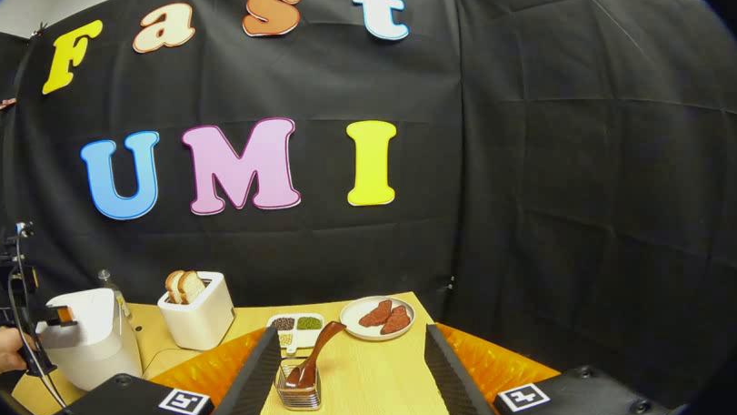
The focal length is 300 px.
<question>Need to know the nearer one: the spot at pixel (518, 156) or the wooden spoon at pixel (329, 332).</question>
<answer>wooden spoon at pixel (329, 332)</answer>
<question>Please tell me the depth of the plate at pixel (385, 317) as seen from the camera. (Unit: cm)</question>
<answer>69.5</answer>
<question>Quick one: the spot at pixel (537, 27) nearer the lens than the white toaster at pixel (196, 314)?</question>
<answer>no</answer>
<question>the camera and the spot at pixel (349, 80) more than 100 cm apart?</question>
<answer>no</answer>
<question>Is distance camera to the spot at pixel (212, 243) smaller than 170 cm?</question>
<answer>yes</answer>
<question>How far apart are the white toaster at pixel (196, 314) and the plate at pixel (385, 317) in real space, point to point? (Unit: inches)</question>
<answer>18.1</answer>
